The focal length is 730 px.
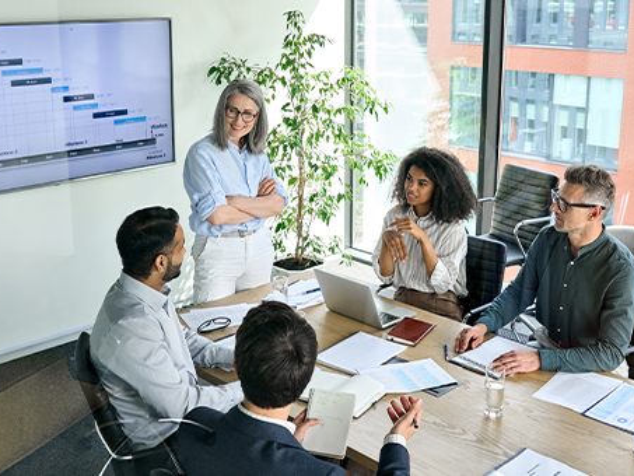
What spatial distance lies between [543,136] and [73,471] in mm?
3483

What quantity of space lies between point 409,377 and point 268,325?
84 cm

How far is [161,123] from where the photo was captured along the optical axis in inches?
181

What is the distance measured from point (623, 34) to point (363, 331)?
2724 mm

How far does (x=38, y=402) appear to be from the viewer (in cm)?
346

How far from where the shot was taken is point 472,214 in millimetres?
3371

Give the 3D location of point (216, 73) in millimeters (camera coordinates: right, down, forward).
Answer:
(-664, -1084, 4804)

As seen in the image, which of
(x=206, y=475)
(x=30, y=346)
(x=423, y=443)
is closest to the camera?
(x=206, y=475)

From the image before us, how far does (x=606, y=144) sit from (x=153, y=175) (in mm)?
2842

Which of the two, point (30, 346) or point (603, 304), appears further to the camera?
point (30, 346)

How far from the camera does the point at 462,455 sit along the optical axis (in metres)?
1.96

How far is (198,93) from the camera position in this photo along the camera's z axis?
475 centimetres

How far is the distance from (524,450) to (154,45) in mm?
3415

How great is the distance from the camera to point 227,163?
3635 millimetres

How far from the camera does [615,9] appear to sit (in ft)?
14.0

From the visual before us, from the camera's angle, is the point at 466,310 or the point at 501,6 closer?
the point at 466,310

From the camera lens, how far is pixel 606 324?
254cm

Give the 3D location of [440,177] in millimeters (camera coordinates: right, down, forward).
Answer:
(550, -272, 3234)

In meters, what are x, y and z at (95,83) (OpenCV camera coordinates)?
(-1.27, -0.89, 4.19)

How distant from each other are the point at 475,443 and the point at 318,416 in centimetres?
45

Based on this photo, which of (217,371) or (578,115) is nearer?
(217,371)

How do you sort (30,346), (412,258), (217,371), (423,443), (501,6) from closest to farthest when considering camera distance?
(423,443)
(217,371)
(412,258)
(30,346)
(501,6)

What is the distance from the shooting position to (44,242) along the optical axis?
13.2 ft
